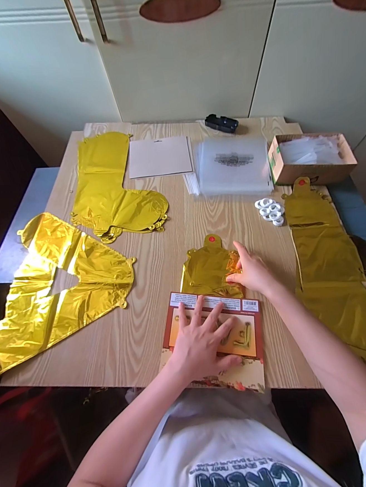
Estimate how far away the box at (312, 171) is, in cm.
54.9
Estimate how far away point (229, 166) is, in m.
0.60
